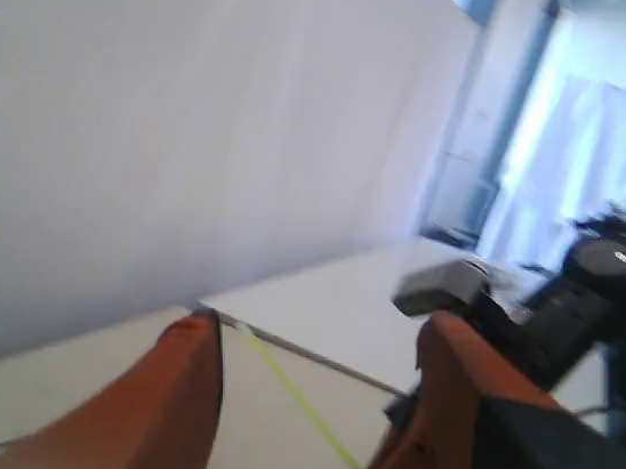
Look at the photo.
camera-nearest of the stick at column 301, row 401 and the surface at column 256, row 307: The stick at column 301, row 401
the surface at column 227, row 146 distance to camera: 105.5 cm
the surface at column 471, row 331 depth estimate: 10.8 cm
